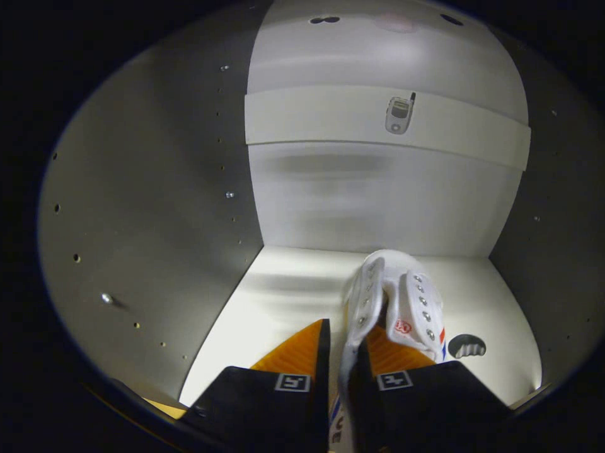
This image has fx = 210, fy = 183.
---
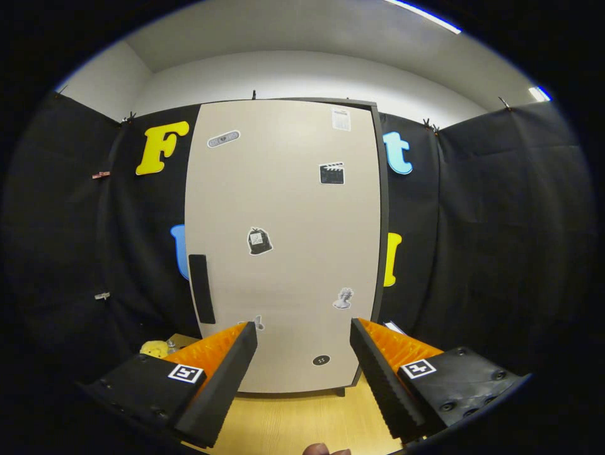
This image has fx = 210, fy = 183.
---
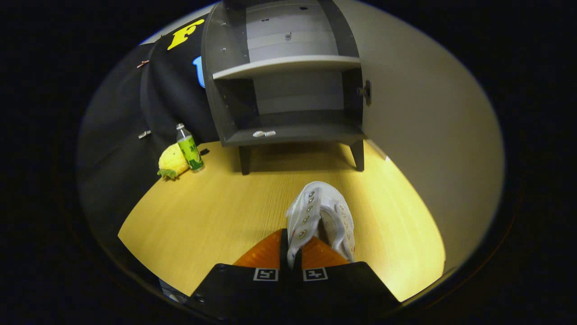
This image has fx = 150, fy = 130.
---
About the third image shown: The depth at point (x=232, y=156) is 533 millimeters.
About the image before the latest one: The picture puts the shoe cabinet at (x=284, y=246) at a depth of 309 millimeters.
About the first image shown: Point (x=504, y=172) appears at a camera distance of 145 millimeters.
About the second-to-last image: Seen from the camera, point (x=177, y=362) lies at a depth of 74 millimeters.
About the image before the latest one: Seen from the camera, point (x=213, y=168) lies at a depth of 286 millimeters.
